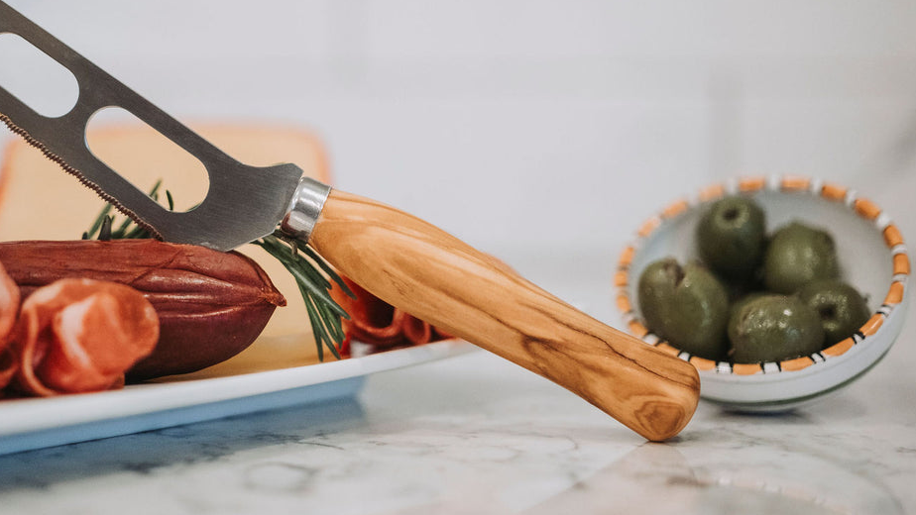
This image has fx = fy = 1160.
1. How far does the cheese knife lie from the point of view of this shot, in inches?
Around 10.4 in.
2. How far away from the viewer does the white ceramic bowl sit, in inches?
Around 12.1 in.
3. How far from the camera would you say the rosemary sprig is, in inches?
Around 11.0 in.
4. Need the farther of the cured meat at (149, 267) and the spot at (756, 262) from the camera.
The spot at (756, 262).
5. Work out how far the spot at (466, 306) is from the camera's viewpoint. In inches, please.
Around 9.9 in.
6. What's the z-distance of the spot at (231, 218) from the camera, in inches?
Around 10.4 in.
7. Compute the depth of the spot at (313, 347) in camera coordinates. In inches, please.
Around 11.3 in.
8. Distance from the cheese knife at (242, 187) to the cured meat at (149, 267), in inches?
Around 1.3 in.
